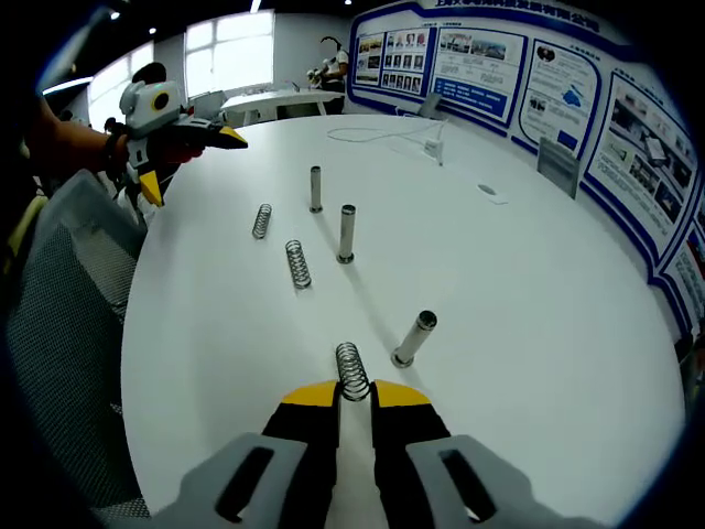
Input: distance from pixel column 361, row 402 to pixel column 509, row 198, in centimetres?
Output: 46 cm
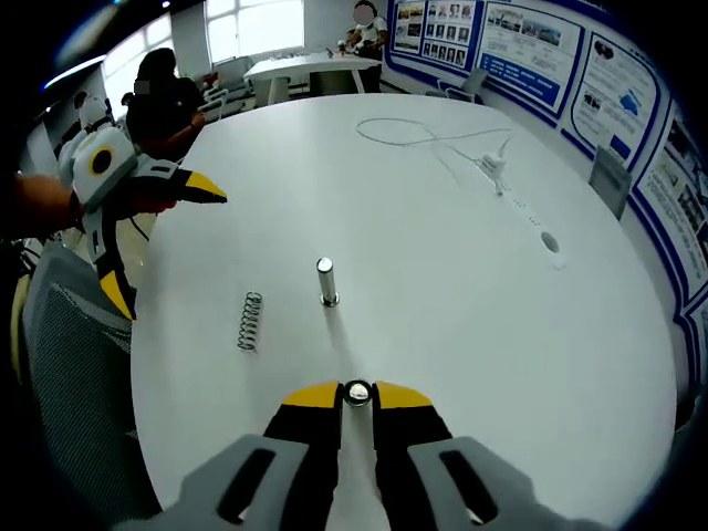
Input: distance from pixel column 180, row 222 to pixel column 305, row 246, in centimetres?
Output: 21 cm
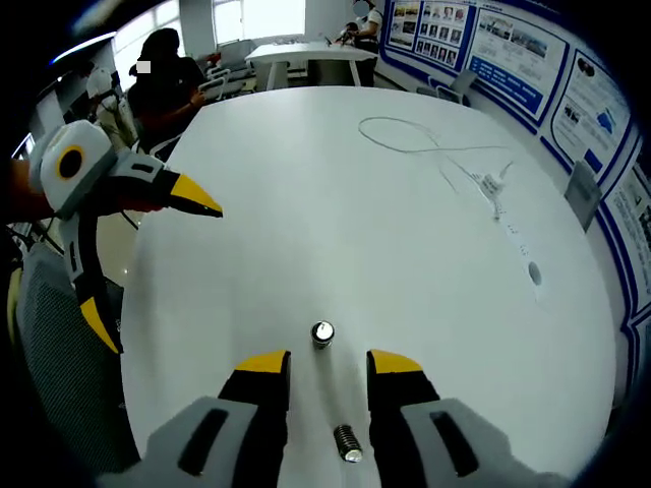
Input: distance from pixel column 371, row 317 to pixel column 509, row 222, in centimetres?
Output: 31 cm
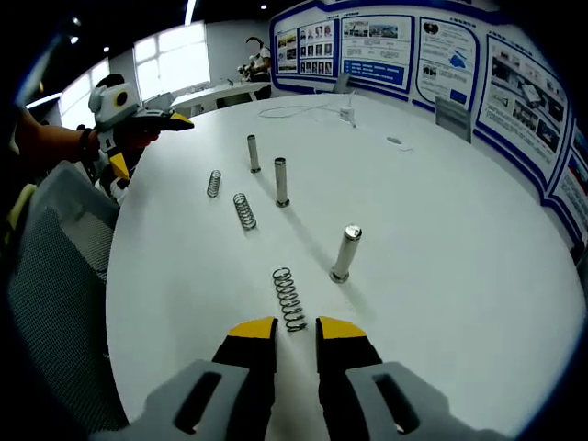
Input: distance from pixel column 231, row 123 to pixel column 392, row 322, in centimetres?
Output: 59 cm
